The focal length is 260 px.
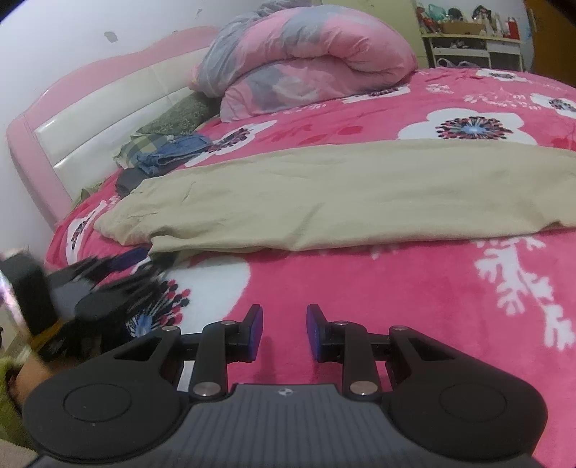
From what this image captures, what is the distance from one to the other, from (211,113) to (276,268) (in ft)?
3.306

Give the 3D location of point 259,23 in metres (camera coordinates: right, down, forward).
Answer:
(-0.092, -0.779, 0.693)

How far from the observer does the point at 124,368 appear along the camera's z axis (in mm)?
57

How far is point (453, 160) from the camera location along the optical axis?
0.877ft

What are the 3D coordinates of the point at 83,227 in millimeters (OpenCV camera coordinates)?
(-518, -48, 544)

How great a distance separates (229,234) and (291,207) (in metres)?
0.073

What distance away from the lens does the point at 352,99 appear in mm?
654

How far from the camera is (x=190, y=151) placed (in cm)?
67.8

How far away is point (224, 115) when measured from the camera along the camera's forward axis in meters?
0.919

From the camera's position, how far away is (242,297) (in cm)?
21.9

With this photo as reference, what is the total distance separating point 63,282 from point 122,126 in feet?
3.447

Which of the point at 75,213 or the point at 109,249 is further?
the point at 75,213

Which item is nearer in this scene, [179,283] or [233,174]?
[179,283]

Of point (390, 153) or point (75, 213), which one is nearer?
point (390, 153)

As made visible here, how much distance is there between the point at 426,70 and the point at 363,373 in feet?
4.094

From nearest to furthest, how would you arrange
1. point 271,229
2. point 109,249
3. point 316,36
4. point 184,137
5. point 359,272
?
1. point 359,272
2. point 271,229
3. point 109,249
4. point 316,36
5. point 184,137

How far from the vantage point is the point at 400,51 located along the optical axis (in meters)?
0.595

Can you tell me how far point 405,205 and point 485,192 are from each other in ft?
0.288

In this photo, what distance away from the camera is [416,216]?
8.45 inches

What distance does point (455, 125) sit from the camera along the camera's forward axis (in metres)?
0.364

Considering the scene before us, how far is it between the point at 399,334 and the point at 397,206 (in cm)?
17.8

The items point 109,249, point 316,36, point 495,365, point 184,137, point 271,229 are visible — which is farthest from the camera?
point 184,137

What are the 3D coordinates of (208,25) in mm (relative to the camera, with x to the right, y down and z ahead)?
(-470, -1358, 1177)
